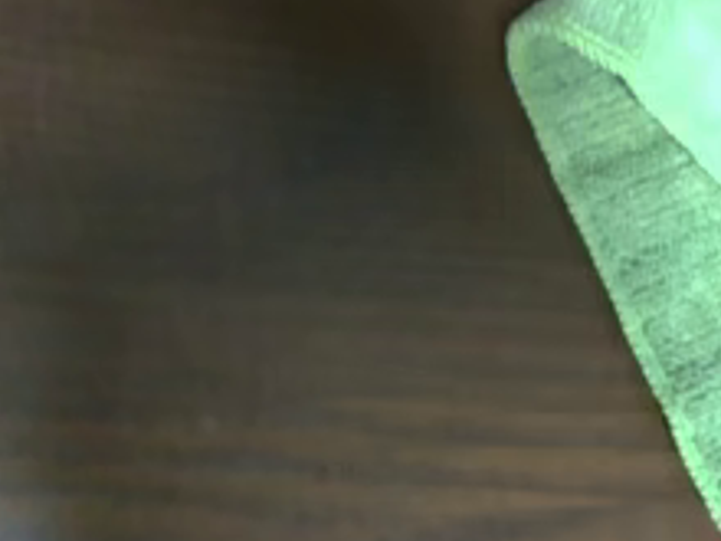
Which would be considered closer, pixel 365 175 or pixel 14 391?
pixel 14 391

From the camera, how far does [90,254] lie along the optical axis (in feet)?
0.731

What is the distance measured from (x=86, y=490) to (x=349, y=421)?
2.08 inches

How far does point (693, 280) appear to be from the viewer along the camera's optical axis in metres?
0.251

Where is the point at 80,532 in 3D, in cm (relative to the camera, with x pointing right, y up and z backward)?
(-5.3, -5.1, -21.4)

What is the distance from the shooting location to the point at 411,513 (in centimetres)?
22.8

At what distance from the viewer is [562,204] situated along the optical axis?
0.810 ft

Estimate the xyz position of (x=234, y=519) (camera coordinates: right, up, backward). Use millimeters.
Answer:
(-25, -51, -220)

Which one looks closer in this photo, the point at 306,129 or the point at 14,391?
the point at 14,391

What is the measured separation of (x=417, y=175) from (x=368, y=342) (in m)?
0.039

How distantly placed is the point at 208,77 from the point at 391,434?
0.278ft

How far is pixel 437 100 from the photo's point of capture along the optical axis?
24.4 cm

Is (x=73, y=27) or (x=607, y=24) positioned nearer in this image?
(x=73, y=27)

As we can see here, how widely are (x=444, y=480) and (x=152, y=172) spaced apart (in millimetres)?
89

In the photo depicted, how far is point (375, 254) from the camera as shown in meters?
0.235

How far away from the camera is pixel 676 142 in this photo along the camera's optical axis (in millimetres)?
255

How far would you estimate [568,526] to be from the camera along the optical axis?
0.235 meters

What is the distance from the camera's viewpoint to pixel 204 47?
234mm

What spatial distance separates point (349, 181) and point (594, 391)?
0.241 ft

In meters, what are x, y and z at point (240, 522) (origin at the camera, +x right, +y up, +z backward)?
(-0.023, -0.051, -0.221)

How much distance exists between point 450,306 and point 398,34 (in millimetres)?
62
